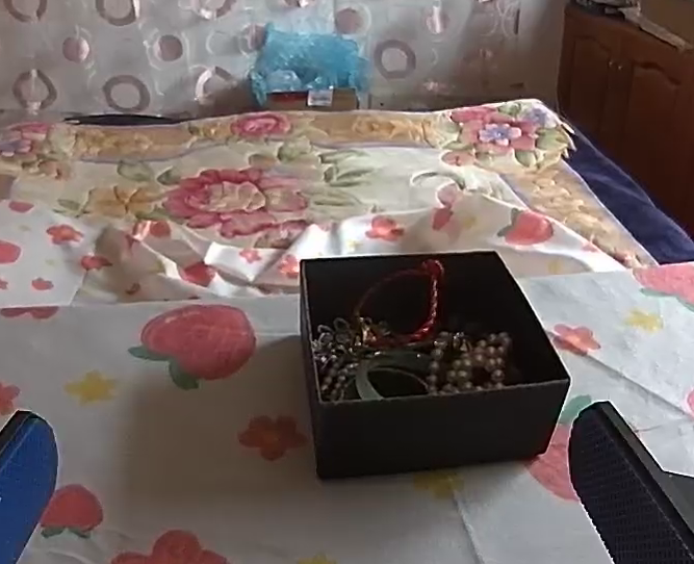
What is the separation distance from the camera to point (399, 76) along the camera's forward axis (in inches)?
85.75

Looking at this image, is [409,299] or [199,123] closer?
[409,299]

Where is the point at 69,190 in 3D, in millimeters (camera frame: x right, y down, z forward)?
(-546, -174, 1169)

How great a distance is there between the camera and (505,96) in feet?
7.489

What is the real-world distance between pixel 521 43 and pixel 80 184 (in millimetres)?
1690

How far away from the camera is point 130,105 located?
2.059m

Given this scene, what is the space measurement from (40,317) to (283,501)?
231 mm

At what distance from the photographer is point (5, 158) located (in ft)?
3.924

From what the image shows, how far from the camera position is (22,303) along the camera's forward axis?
82.9cm

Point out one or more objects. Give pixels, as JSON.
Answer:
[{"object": "pearl-bead strand", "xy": [472, 358]}, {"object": "red cord bracelet", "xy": [405, 296]}]

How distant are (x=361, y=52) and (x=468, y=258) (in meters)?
1.888

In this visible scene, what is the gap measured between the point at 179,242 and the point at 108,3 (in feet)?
4.299

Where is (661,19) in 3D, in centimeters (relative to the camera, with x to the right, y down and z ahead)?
(98.6, -79.0, 169.0)

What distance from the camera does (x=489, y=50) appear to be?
2.172 meters

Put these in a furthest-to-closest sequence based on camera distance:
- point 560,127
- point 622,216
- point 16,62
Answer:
1. point 16,62
2. point 560,127
3. point 622,216

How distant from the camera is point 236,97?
6.984 feet

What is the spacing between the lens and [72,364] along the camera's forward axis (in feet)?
1.254

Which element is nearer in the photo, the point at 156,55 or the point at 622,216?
the point at 622,216
